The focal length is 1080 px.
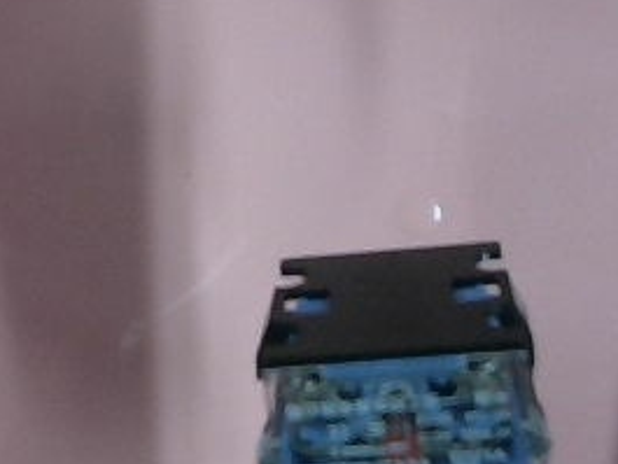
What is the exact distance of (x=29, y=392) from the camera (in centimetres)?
22.3

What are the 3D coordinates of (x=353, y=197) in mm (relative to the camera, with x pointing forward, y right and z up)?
(213, 9, 7)

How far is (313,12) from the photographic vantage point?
199mm

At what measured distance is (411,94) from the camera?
0.206 metres

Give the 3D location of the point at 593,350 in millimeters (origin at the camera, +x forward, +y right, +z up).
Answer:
(230, 60, -25)

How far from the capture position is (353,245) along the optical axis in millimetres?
217

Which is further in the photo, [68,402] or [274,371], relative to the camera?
[68,402]

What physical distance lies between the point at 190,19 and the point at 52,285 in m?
0.060

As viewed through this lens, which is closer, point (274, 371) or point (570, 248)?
point (274, 371)

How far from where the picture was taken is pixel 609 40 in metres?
0.205

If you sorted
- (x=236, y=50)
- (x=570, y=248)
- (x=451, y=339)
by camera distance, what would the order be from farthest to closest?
(x=570, y=248) > (x=236, y=50) > (x=451, y=339)

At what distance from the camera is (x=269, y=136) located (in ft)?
0.680

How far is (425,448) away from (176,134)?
9.2 centimetres

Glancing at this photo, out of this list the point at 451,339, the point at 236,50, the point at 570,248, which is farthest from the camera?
the point at 570,248

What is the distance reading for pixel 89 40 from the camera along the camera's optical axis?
0.197 m

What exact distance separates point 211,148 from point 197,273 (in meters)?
0.026

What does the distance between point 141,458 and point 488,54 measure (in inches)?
4.33

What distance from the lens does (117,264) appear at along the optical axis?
215 millimetres

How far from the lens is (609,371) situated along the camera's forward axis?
23.2 centimetres

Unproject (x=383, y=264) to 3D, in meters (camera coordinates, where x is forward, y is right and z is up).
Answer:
(0.155, 0.011, -0.005)

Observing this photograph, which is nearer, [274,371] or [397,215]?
[274,371]
